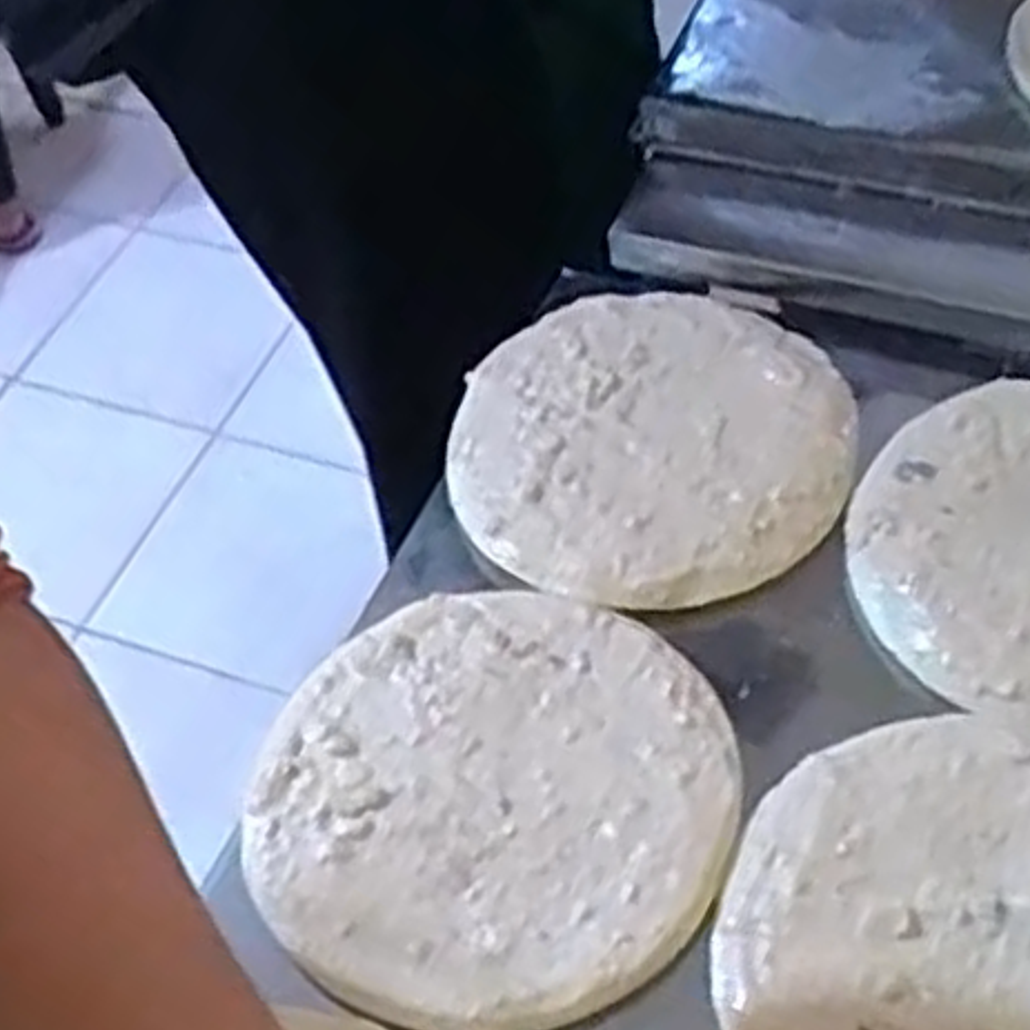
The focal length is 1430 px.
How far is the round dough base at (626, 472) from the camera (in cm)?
71.3
